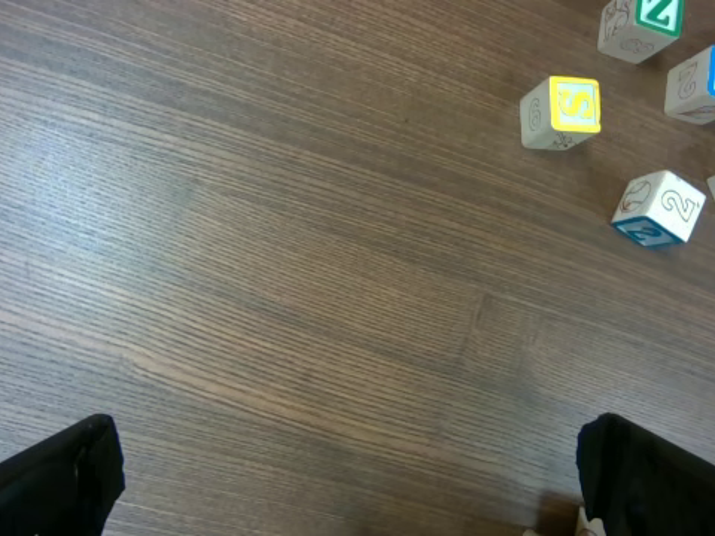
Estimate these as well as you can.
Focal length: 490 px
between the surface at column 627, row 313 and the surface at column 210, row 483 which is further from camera The surface at column 627, row 313 is more distant.
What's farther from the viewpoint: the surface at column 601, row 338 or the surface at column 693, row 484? The surface at column 601, row 338 is deeper.
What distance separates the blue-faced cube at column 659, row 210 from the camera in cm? The camera is 25.9 cm from the blue-faced cube at column 659, row 210.
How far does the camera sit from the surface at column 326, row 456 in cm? 24.5 cm from the camera.
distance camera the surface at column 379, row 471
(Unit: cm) About 24.9 cm.
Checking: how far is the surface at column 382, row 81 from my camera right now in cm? Approximately 26.8 cm.
